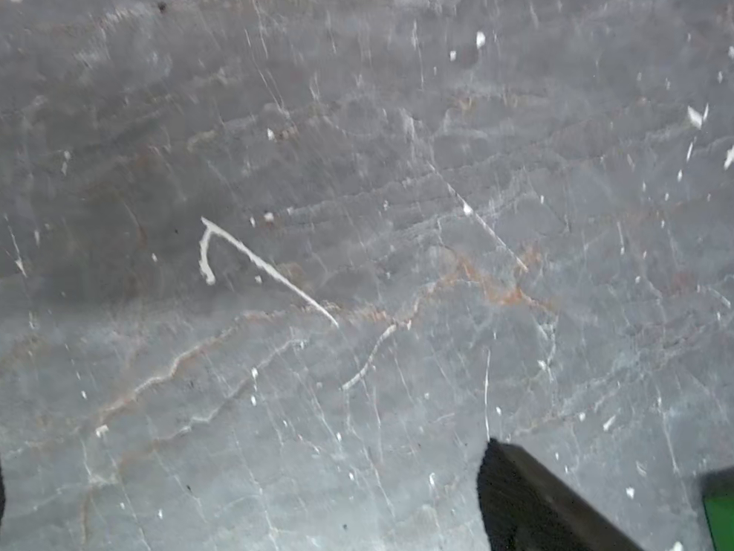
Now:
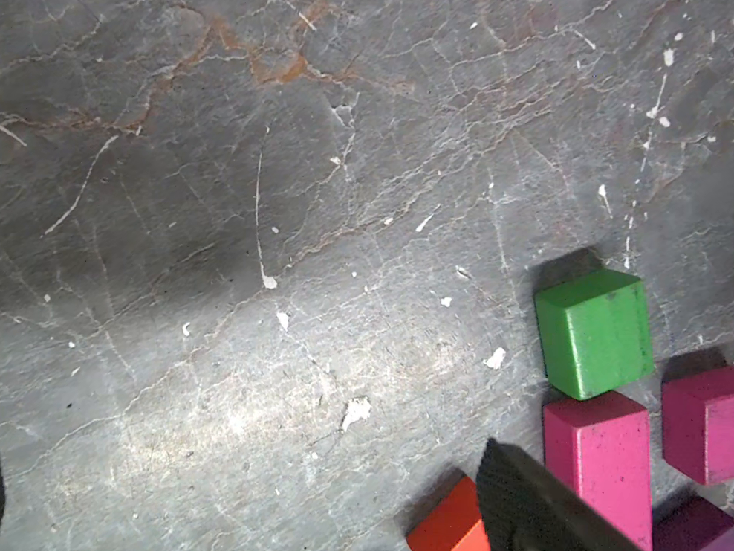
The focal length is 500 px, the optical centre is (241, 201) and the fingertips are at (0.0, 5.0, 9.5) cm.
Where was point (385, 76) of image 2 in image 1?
[575, 307]
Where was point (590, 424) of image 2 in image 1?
out of view
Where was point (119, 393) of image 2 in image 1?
[381, 523]
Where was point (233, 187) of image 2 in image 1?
[470, 373]
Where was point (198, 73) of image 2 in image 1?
[449, 290]
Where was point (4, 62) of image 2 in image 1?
[331, 270]
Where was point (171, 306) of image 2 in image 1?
[423, 458]
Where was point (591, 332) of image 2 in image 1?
out of view
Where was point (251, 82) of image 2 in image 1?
[484, 300]
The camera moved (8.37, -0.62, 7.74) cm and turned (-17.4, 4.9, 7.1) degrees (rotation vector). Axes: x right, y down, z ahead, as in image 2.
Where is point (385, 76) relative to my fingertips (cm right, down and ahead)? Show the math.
Match in image 1: (575, 307)
Lens distortion: small
Corrected for the turn = (575, 307) rotated by (17.4, -4.9, -7.1) degrees = (515, 115)
Shift in x = 515 - 385 = 130 px
Pixels from centre = 515 - 241 = 274 px
Depth = (focal length * move right - pixels from centre * move ahead) / shift = (500 * 8.37 - 274 * 7.74) / 130 = (4185 - 2120.76) / 130 = 2064.24 / 130 = 15.9 cm
Right of the camera: about 4.6 cm
Down from the camera: about -3.7 cm
Offset = (right, down, depth) - fingertips = (4.6, -3.7, 15.9) - (0.0, 5.0, 9.5) = (4.6, -8.7, 6.4) cm
Is that point where the fingertips would close? no
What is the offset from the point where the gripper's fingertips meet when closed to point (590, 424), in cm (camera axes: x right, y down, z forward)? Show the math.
Match in image 1: out of view, so can't triangulate
Estimated depth: about 16.3 cm
Right of the camera: about 11.4 cm
Down from the camera: about 6.8 cm
Offset = (right, down, depth) - fingertips = (11.4, 6.8, 16.3) - (0.0, 5.0, 9.5) = (11.4, 1.8, 6.8) cm
Is that point where the fingertips would close? no
